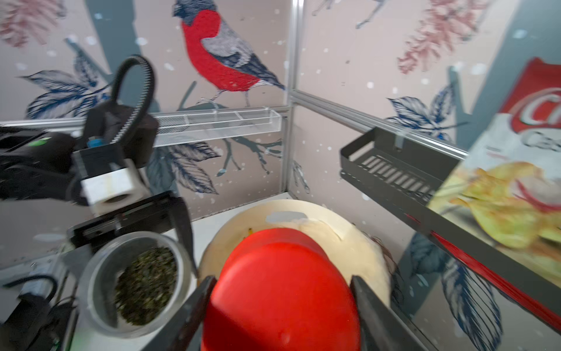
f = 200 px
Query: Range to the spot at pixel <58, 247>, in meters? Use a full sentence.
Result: From the lens, the spot at pixel <58, 247> is about 0.623 m away.
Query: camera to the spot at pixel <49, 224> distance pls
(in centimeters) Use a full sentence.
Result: In camera coordinates, the spot at pixel <49, 224> has a depth of 58.6 cm.
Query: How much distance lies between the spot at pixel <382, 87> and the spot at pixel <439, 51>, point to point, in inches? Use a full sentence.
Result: A string stretched from the spot at pixel <382, 87> to the spot at pixel <439, 51> would measure 4.8 in.
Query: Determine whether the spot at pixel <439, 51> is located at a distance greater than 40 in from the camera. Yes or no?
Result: No
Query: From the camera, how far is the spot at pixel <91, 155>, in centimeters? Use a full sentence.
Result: From the lens, the spot at pixel <91, 155> is about 16.1 cm away.
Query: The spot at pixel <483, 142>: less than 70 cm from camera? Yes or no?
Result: Yes
